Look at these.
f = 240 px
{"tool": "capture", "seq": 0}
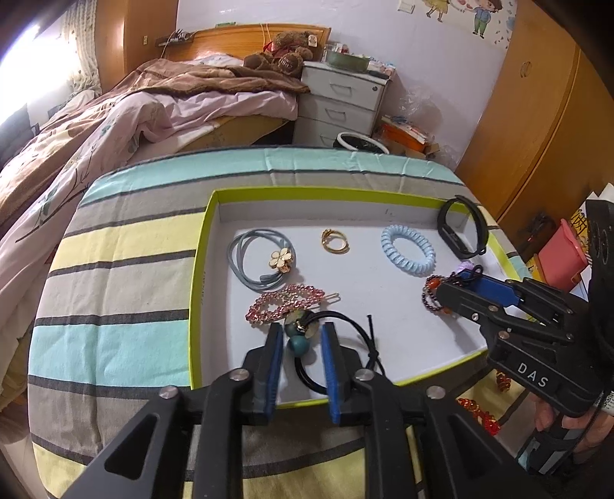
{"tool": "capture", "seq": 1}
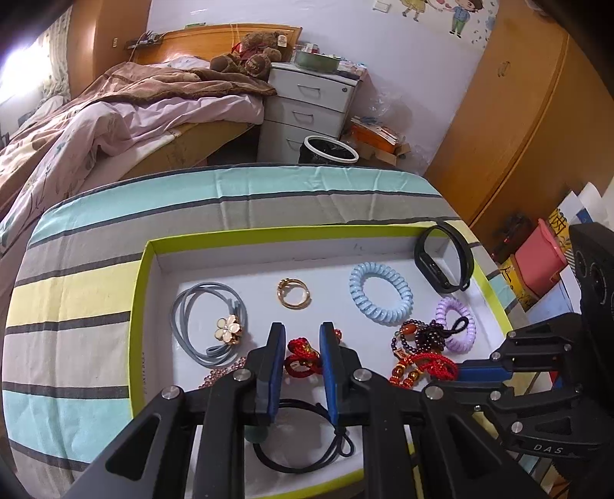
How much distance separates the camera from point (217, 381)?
0.074 metres.

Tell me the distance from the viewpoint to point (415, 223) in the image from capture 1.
0.259 metres.

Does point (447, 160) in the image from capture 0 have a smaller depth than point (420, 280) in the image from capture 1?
No.

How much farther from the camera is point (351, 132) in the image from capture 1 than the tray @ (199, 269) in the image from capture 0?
0.983 metres.

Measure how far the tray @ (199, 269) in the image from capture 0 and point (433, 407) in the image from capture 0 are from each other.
0.134 metres.

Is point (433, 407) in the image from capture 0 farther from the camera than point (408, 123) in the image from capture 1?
No.

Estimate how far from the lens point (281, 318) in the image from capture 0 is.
0.144 metres.

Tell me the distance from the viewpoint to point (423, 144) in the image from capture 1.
1.248 metres.

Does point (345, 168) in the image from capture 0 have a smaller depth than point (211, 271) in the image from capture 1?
No.

